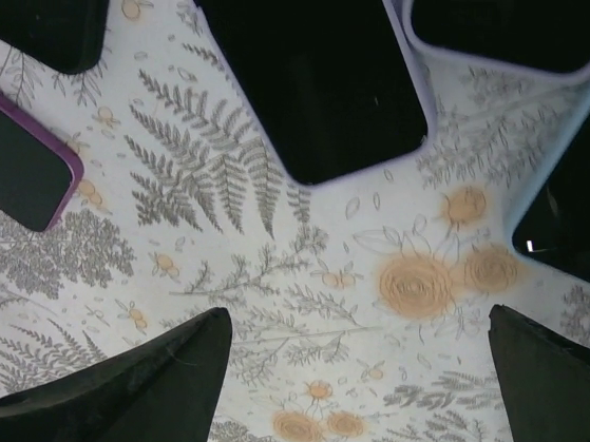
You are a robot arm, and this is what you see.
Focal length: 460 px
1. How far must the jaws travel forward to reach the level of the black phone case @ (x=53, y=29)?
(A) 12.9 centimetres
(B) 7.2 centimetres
A
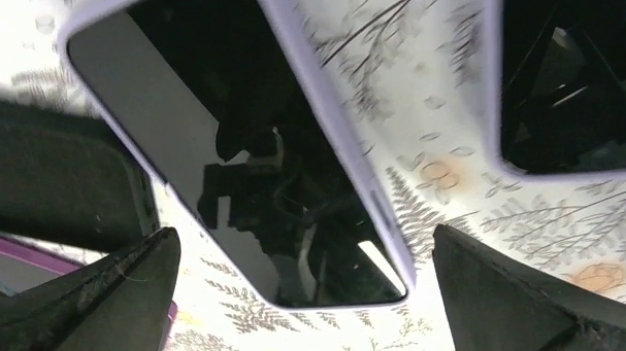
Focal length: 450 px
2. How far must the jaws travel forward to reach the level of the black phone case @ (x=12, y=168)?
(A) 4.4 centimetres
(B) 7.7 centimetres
A
